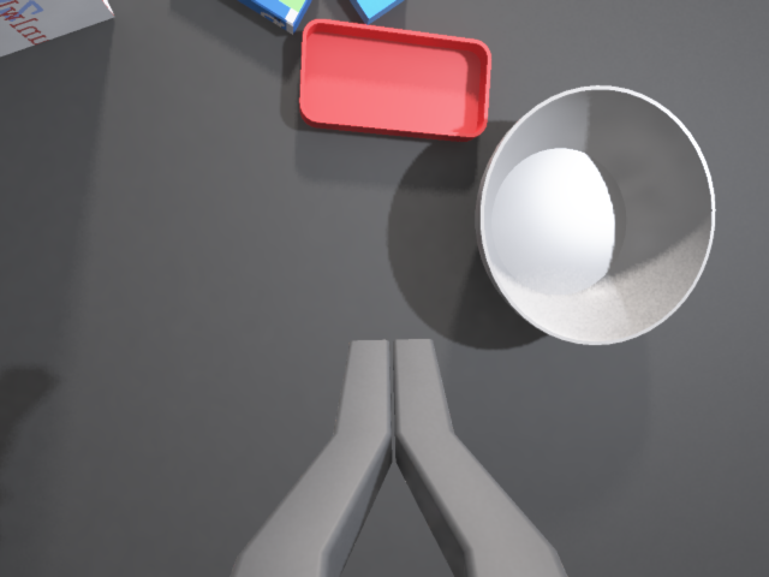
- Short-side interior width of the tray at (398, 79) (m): 0.045
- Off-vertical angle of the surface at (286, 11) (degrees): 89
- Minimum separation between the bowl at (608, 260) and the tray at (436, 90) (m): 0.016
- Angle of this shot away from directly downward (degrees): 11
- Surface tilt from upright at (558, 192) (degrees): 90
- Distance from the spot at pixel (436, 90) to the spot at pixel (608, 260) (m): 0.134
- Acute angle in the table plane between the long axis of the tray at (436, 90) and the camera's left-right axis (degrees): 3
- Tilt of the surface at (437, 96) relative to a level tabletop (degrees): 0
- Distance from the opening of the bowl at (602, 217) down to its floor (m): 0.039
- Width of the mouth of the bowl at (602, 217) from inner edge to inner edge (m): 0.119
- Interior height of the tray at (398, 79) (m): 0.010
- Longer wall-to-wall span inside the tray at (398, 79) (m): 0.092
